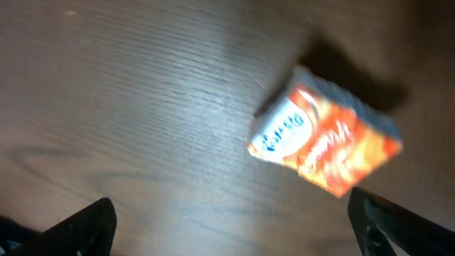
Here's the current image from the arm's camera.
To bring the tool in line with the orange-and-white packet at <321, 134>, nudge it right.
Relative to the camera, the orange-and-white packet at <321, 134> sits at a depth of 5 in.
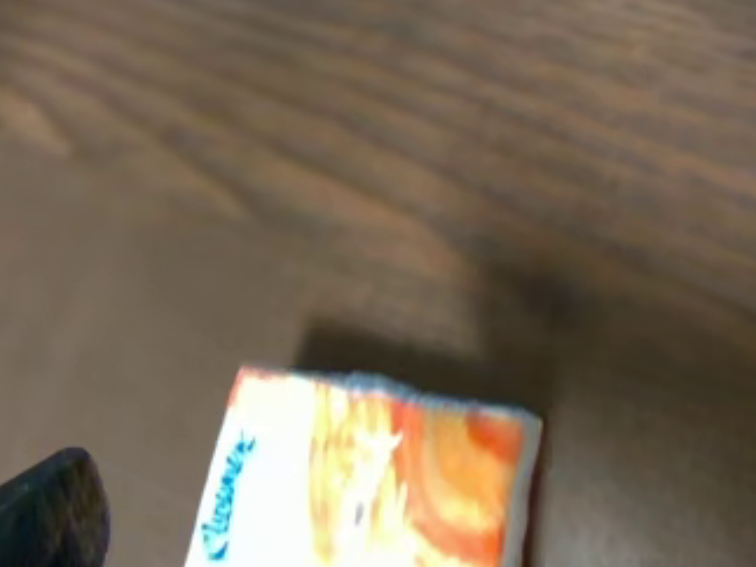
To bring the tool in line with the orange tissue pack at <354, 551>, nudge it left.
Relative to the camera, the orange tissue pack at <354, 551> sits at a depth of 6 in.
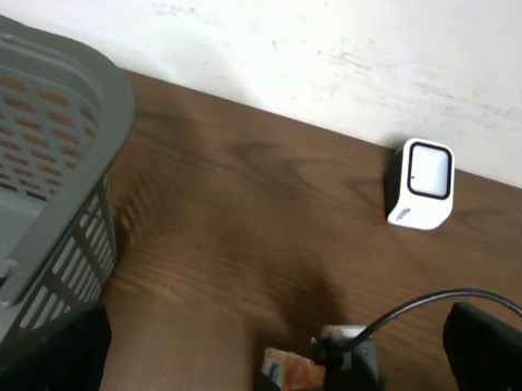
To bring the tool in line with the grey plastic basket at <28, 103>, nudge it left.
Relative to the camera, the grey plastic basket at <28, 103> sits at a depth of 12 in.
